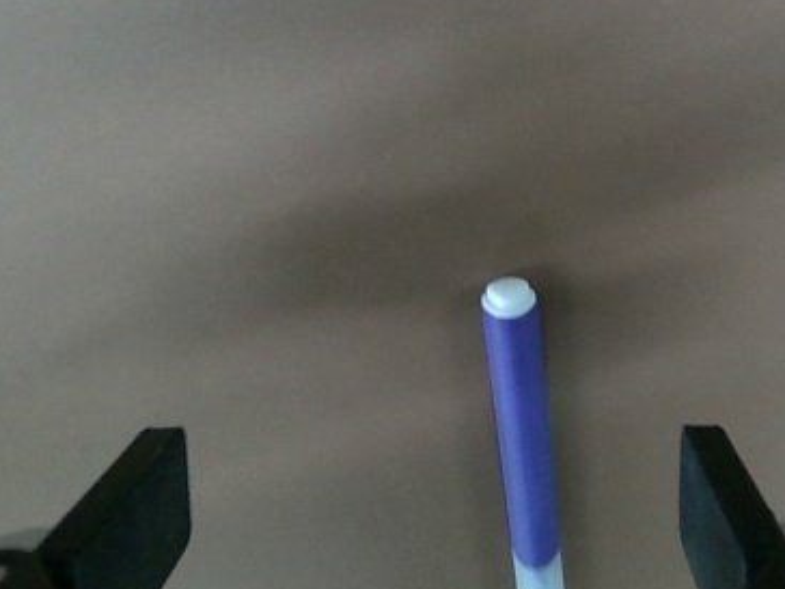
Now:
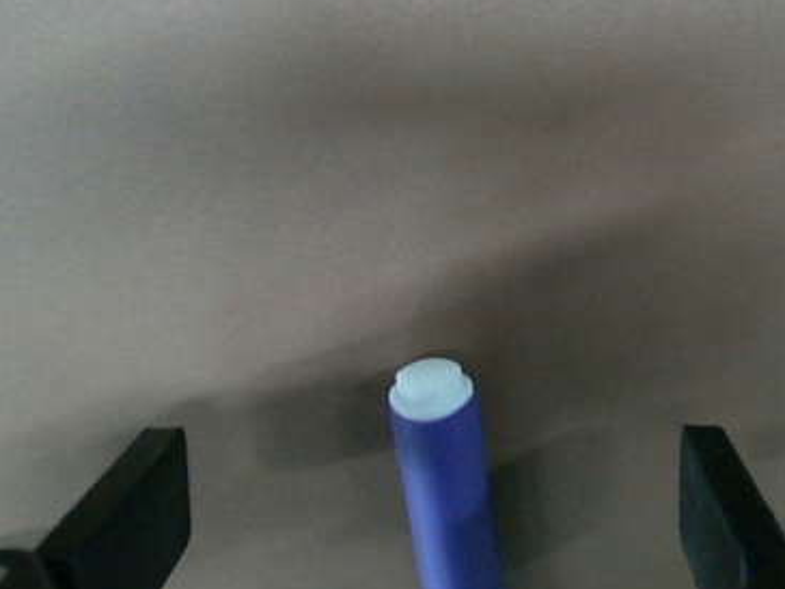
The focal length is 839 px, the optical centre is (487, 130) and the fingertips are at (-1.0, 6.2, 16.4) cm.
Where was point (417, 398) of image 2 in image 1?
[500, 305]
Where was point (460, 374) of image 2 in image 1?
[528, 288]
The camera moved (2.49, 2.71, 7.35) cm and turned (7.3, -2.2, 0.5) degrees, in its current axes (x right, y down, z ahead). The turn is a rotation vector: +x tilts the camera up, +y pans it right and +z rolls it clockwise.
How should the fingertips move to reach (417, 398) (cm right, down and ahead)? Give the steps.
Match in image 1: (500, 305)
Lens distortion: small
Corrected for the turn = (500, 305) rotated by (-7.3, 2.2, -0.5) degrees = (535, 420)
Parallax in x = 535 − 417 = 118 px
Pixels from centre = 535 − 487 = 48 px
Depth = (focal length × move right − pixels from centre × move ahead) ÷ parallax = (839 × 2.49 − 48 × 7.35) ÷ 118 = (2089.11 − 352.8) ÷ 118 = 1736.31 ÷ 118 = 14.7 cm
Right of the camera = (x − centre x) × depth ÷ focal length = (417 − 487) × 14.7 ÷ 839 = -1.2 cm
Down from the camera = (y − centre y) × depth ÷ focal length = (398 − 130) × 14.7 ÷ 839 = 4.7 cm
Offset = (right, down, depth) − fingertips = (-1.2, 4.7, 14.7) − (-1.0, 6.2, 16.4) = (-0.2, -1.5, -1.7) cm
Between the fingers? maybe
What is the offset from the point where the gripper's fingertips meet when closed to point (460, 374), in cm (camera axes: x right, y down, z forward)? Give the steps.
Match in image 1: (528, 288)
Lens distortion: small
Corrected for the turn = (528, 288) rotated by (-7.3, 2.2, -0.5) degrees = (564, 402)
Parallax in x = 564 − 460 = 104 px
Pixels from centre = 564 − 487 = 77 px
Depth = (focal length × move right − pixels from centre × move ahead) ÷ parallax = (839 × 2.49 − 77 × 7.35) ÷ 104 = (2089.11 − 565.95) ÷ 104 = 1523.16 ÷ 104 = 14.6 cm
Right of the camera = (x − centre x) × depth ÷ focal length = (460 − 487) × 14.6 ÷ 839 = -0.5 cm
Down from the camera = (y − centre y) × depth ÷ focal length = (374 − 130) × 14.6 ÷ 839 = 4.2 cm
Offset = (right, down, depth) − fingertips = (-0.5, 4.2, 14.6) − (-1.0, 6.2, 16.4) = (0.5, -2.0, -1.8) cm
Between the fingers? no
